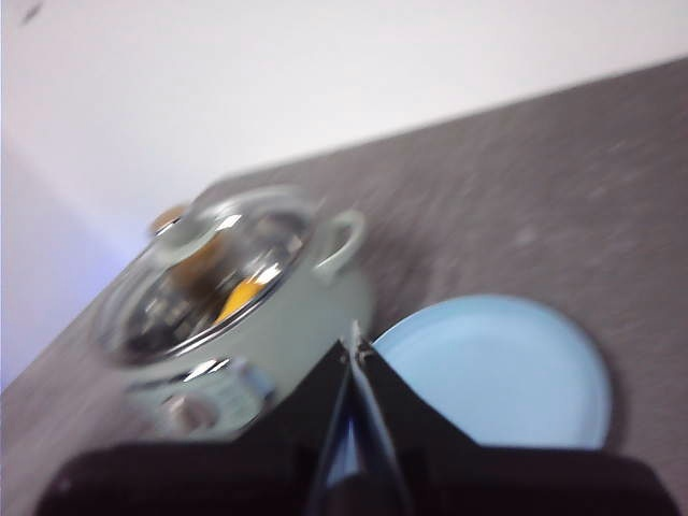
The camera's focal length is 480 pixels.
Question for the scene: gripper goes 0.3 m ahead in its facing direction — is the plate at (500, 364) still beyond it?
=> no
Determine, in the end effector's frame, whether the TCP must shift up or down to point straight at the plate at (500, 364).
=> The gripper should go down.
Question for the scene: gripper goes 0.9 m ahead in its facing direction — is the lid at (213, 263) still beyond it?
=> no
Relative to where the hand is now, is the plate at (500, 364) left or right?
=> I'm going with right.
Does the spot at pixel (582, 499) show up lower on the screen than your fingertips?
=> Yes.
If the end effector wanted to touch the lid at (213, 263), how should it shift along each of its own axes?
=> Move 0.16 m to the left, 0.14 m down and 0.40 m forward.
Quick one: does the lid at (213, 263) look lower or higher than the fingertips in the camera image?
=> The lid at (213, 263) is higher in the camera image.
